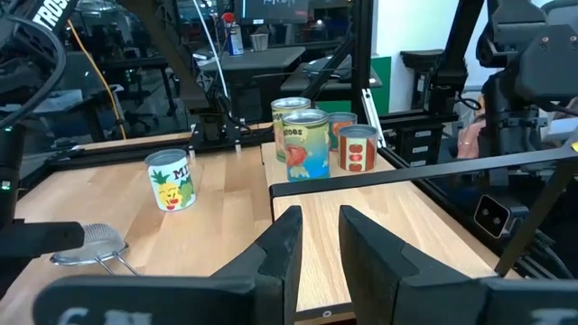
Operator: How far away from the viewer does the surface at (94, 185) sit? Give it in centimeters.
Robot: 58.3
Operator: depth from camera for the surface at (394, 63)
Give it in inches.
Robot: 130.4
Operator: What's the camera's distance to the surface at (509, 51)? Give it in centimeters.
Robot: 38.5
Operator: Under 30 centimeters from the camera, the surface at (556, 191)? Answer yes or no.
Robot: yes
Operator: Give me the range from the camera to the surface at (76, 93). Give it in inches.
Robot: 70.4
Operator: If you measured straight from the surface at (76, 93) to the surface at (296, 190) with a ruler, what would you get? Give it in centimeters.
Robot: 214.7
